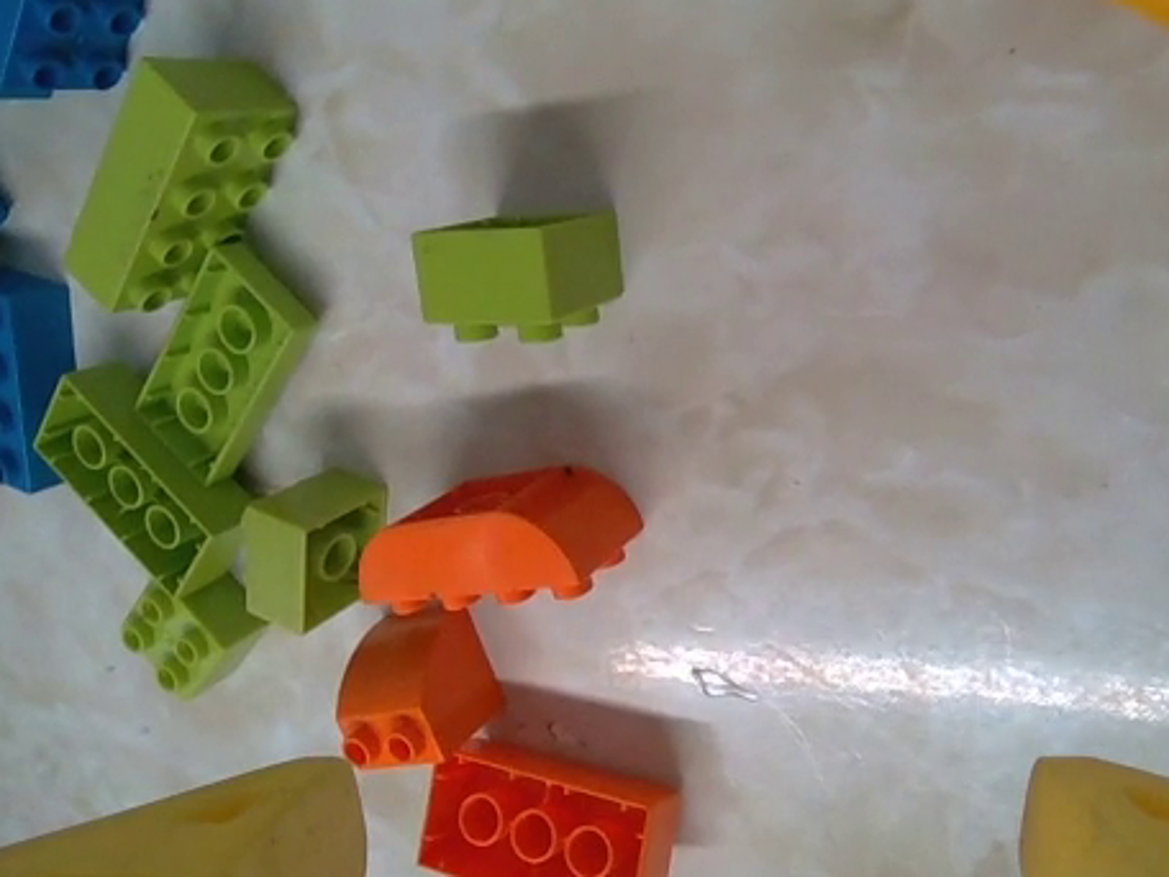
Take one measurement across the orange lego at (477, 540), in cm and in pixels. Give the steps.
True size ≈ 6.4 cm
Edge pixels: (367, 550), (640, 526)
Size in the image = √((640 - 367)² + (550 - 526)²) = 274 px
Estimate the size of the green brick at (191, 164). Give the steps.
True size ≈ 6.4 cm
Edge pixels: (138, 306), (230, 61)
Size in the image = √((230 - 138)² + (306 - 61)²) = 262 px
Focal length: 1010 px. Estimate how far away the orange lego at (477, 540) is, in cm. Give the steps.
Depth = focal length × true size / size in the image = 1010 × 6.4 / 274 = 23.6 cm
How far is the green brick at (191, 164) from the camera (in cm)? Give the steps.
Depth = focal length × true size / size in the image = 1010 × 6.4 / 262 = 24.7 cm
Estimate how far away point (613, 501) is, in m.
0.24
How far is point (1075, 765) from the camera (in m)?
0.09
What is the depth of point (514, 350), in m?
0.24
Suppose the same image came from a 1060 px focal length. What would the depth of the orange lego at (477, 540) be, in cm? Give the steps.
Depth = focal length × true size / size in the image = 1060 × 6.4 / 274 = 24.8 cm
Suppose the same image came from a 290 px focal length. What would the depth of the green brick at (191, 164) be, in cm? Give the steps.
Depth = focal length × true size / size in the image = 290 × 6.4 / 262 = 7.1 cm
